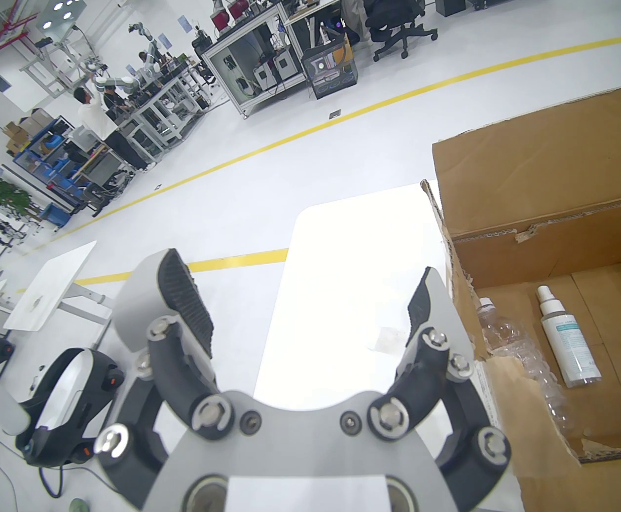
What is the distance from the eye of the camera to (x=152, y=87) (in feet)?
12.697

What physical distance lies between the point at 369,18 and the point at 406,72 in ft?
2.559

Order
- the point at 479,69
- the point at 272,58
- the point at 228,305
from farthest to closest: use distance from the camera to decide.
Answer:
the point at 272,58
the point at 479,69
the point at 228,305

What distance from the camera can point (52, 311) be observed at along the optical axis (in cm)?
113.0

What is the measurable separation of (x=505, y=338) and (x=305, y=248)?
0.440 meters

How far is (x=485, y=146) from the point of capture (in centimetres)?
25.3

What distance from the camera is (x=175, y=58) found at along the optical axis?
14.283 ft

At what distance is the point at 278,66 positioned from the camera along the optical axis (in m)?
2.714

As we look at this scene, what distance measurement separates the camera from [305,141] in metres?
2.160

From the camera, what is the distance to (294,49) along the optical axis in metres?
2.505

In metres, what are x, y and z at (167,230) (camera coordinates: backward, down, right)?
(-2.418, -0.274, -1.505)

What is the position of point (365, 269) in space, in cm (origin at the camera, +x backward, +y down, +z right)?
(-51.6, 2.8, 12.0)

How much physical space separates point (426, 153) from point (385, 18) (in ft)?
5.942

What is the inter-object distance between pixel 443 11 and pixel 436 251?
361.3cm

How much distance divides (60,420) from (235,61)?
146.66 inches

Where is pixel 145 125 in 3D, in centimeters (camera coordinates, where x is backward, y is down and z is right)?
(-388.0, -227.6, -288.1)

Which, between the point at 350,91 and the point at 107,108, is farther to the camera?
the point at 107,108

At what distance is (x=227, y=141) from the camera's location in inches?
119.58

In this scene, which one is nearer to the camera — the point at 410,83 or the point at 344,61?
the point at 410,83

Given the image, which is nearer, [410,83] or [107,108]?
[410,83]

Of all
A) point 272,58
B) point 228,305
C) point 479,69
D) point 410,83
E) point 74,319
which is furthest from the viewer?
point 272,58

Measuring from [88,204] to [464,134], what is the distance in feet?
20.492

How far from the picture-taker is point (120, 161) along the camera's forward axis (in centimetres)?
438.7
